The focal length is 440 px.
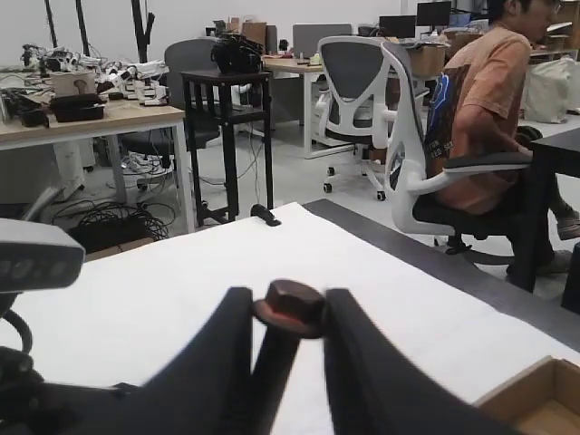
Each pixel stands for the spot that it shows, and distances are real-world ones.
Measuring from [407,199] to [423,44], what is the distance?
5.200 ft

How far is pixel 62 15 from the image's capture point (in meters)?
3.34

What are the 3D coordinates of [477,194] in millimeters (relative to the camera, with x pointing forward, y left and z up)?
(1415, -587, 11)

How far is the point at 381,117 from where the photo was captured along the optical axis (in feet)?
7.94

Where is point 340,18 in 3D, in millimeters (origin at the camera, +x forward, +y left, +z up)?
(4309, -473, 1723)

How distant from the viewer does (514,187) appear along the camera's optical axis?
1.40 metres

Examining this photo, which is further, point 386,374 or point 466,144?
point 466,144

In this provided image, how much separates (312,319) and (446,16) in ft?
15.09

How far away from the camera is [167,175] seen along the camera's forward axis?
2.94 m

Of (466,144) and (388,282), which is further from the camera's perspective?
(466,144)

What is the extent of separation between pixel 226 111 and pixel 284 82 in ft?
7.07

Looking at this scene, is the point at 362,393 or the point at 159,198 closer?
the point at 362,393

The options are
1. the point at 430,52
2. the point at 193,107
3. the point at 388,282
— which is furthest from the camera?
the point at 430,52

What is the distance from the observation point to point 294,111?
166.32 inches

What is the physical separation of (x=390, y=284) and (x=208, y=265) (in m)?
0.25

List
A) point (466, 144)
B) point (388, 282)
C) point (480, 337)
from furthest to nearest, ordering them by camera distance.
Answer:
point (466, 144)
point (388, 282)
point (480, 337)

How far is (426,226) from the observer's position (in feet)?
5.08

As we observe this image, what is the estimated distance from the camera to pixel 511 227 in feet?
4.65

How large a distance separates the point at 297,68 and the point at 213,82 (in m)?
1.40

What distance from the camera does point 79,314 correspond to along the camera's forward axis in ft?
1.72

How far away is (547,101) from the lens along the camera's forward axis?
12.711 feet

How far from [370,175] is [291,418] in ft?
8.30

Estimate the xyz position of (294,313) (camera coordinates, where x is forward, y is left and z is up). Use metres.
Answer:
(0.116, -0.001, -0.030)
